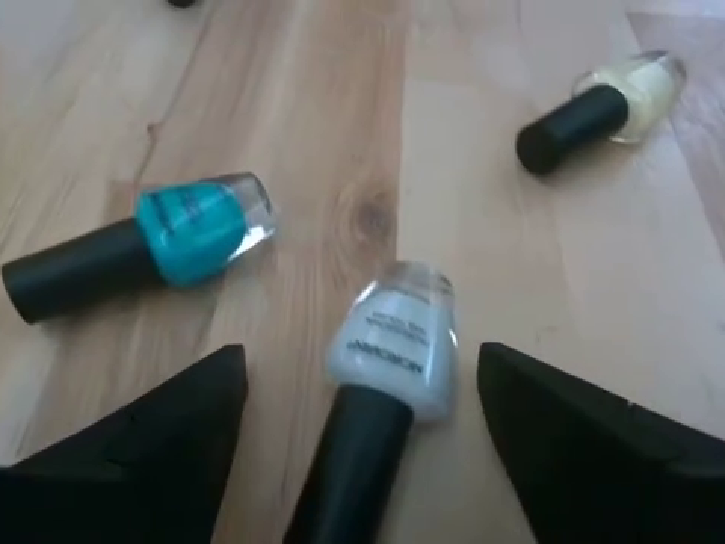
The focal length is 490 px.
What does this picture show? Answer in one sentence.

It shows nail polish bottles with black caps lying on a wooden surface, with a dark gripper reaching around one of them.

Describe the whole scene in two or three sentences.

Several small nail polish bottles with black caps lie on their sides on a light wooden surface. One is teal, one is pale yellow, and one that looks white or pale grey lies between two dark gripper fingers. Part of another dark object shows at the top edge.

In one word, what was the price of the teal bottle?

Unknown

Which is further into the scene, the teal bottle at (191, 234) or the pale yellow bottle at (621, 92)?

pale yellow bottle

